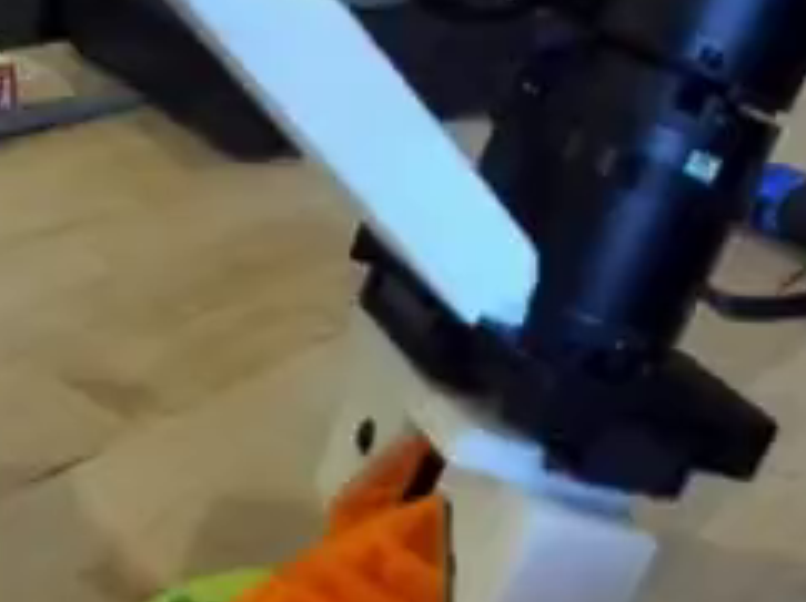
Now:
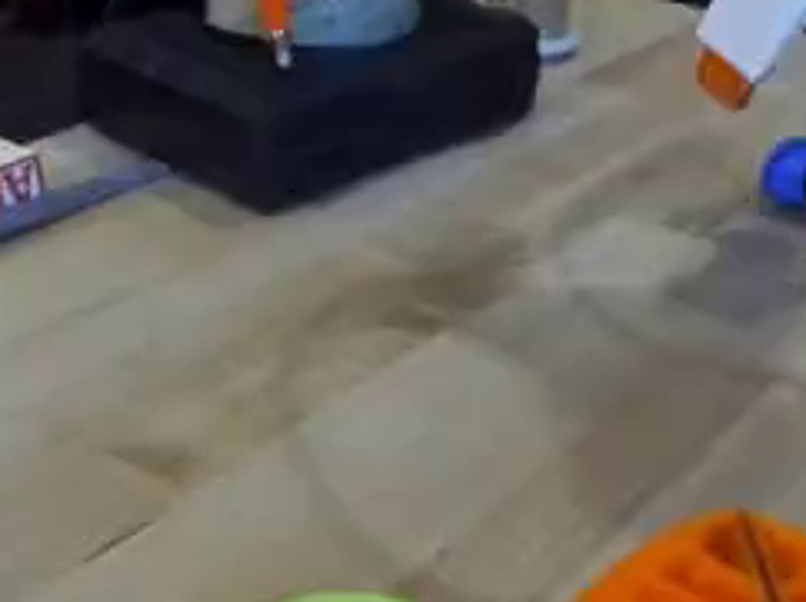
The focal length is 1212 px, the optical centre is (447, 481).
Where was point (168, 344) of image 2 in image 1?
[130, 276]
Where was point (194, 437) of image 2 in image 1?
[150, 374]
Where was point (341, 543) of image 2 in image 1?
[292, 500]
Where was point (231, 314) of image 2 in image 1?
[198, 256]
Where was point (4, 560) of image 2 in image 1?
out of view
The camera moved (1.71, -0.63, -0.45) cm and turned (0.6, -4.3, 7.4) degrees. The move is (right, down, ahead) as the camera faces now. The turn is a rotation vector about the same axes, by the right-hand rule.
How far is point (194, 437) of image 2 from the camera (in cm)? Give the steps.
Same point in image 1: (150, 374)
Lens distortion: small
Corrected for the turn = (150, 374) rotated by (-0.6, 4.3, -7.4) degrees = (235, 421)
Disparity in x = 235 - 194 = 41 px
Pixels from centre = 235 - 447 = -212 px
Depth = (focal length · move right - pixels from centre · move ahead) / disparity = (1212 · 1.71 - (-212) · (-0.45)) / 41 = (2072.52 - 95.4) / 41 = 1977.12 / 41 = 48.2 cm
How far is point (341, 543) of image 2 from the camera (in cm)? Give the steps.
Same point in image 1: (292, 500)
Lens distortion: small
Corrected for the turn = (292, 500) rotated by (-0.6, 4.3, -7.4) degrees = (388, 526)
Disparity in x = 388 - 341 = 47 px
Pixels from centre = 388 - 447 = -59 px
Depth = (focal length · move right - pixels from centre · move ahead) / disparity = (1212 · 1.71 - (-59) · (-0.45)) / 47 = (2072.52 - 26.55) / 47 = 2045.97 / 47 = 43.5 cm
